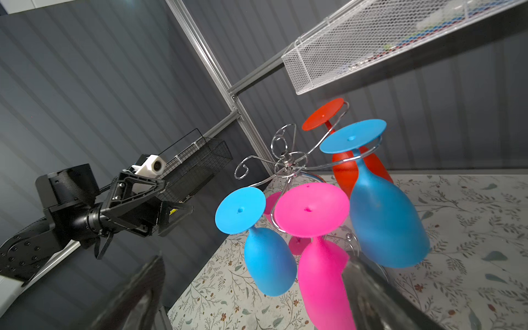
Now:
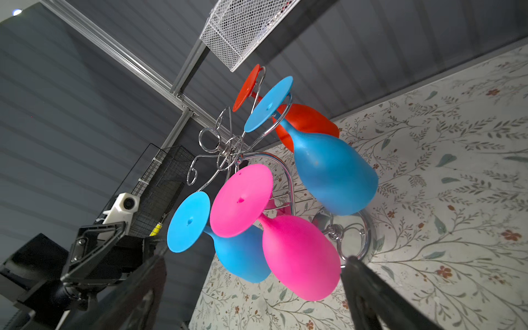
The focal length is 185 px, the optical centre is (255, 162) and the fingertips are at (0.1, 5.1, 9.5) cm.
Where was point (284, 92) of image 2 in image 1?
[375, 132]
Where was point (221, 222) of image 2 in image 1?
[287, 223]
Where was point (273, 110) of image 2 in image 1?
[361, 145]
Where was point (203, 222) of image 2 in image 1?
[256, 216]
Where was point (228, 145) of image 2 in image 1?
[291, 157]
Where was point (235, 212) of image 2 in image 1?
[302, 218]
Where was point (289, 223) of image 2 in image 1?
[338, 252]
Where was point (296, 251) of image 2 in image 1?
[338, 281]
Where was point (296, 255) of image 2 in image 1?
[336, 284]
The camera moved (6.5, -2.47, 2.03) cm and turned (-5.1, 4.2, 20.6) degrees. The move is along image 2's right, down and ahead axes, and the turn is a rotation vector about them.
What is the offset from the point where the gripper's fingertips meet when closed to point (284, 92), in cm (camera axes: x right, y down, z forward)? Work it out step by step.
Match in image 1: (375, 132)
Lens distortion: small
Corrected for the turn = (375, 132) rotated by (5.1, -4.2, -20.6) degrees = (339, 79)
Parallax in x = 339 - 284 = 55 px
Pixels from centre = 339 - 255 = 84 px
Depth = (focal length · move right - pixels from centre · move ahead) / parallax = (185 · 6.5 - 84 · 2.03) / 55 = (1202.5 - 170.52) / 55 = 1031.98 / 55 = 18.8 cm
Right of the camera ≈ 2.9 cm
Down from the camera ≈ -6.5 cm
From the fingertips = (right, down, depth) - fingertips = (2.9, -6.5, 18.8) - (0.1, 5.1, 9.5) = (2.8, -11.6, 9.3) cm
Would the fingertips close on that exact spot? no
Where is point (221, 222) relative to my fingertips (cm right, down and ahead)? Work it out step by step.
Match in image 1: (287, 223)
Lens distortion: small
Corrected for the turn = (287, 223) rotated by (5.1, -4.2, -20.6) degrees = (289, 193)
Parallax in x = 289 - 221 = 68 px
Pixels from centre = 289 - 255 = 34 px
Depth = (focal length · move right - pixels from centre · move ahead) / parallax = (185 · 6.5 - 34 · 2.03) / 68 = (1202.5 - 69.02) / 68 = 1133.48 / 68 = 16.7 cm
Right of the camera ≈ -3.1 cm
Down from the camera ≈ 5.1 cm
From the fingertips = (right, down, depth) - fingertips = (-3.1, 5.1, 16.7) - (0.1, 5.1, 9.5) = (-3.2, 0.0, 7.2) cm
Would the fingertips close on that exact spot? no
